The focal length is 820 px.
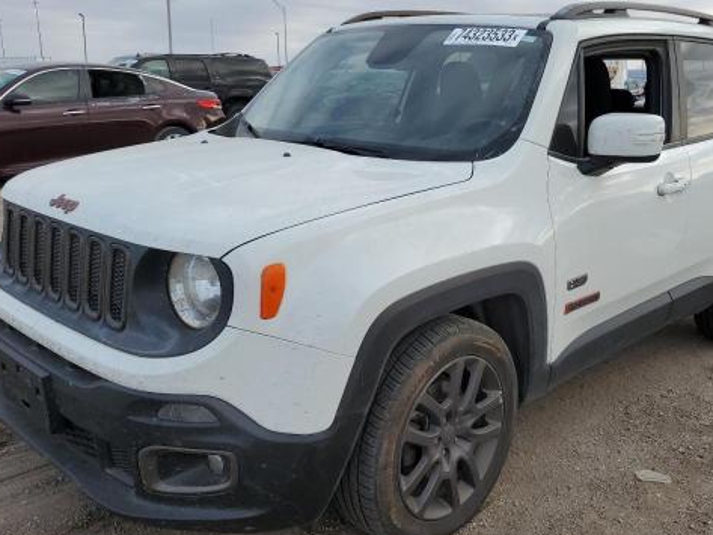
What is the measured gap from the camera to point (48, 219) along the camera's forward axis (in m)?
2.78

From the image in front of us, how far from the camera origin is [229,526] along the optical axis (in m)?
2.42

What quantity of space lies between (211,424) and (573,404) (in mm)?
2324

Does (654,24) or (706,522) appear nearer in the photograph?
(706,522)

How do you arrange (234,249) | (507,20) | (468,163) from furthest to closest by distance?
(507,20) > (468,163) > (234,249)

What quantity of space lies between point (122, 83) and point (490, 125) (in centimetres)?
853

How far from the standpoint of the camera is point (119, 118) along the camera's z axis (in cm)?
1043

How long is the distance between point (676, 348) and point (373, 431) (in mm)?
2936

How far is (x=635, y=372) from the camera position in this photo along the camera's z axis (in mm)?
4475

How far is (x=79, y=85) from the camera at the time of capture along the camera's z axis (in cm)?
1022

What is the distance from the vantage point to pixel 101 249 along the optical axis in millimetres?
2521

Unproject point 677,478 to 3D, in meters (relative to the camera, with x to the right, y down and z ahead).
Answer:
(1.33, 0.88, 3.36)

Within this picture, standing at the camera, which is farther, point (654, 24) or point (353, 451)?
point (654, 24)

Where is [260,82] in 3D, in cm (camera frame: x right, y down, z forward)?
(-192, -370, 1644)

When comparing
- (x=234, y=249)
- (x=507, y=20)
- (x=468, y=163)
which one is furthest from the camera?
(x=507, y=20)

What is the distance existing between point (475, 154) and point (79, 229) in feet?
4.55

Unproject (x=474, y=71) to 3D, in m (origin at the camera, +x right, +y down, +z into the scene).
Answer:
(0.48, -0.80, 3.32)

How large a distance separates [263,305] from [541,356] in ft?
4.31

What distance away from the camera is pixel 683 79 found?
393 centimetres

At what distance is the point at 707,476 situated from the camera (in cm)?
337

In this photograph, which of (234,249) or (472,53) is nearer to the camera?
(234,249)

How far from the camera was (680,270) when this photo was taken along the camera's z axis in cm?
388

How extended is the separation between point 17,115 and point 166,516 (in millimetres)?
8380
